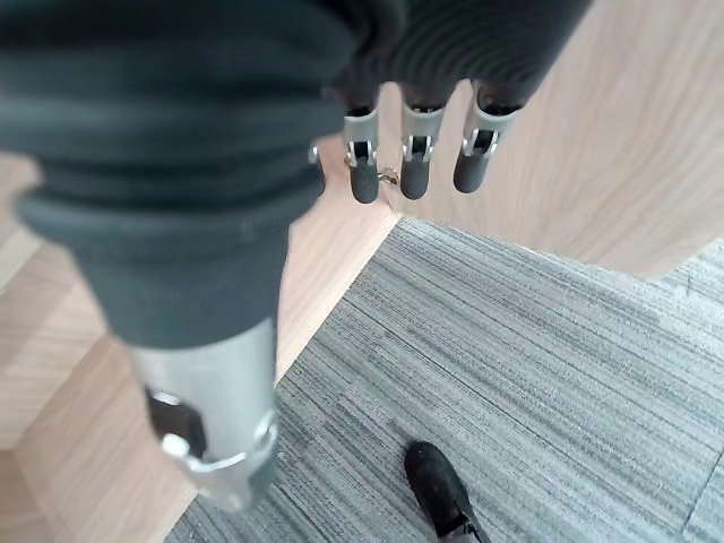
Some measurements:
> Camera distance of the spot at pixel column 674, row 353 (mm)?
508 mm
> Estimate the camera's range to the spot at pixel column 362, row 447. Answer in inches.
22.1 in
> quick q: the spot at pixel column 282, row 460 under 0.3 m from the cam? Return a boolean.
False
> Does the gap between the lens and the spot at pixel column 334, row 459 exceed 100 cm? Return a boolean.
False
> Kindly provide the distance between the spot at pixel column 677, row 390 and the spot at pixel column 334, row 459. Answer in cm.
49.9 cm
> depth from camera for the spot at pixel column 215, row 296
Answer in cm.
6.0 cm
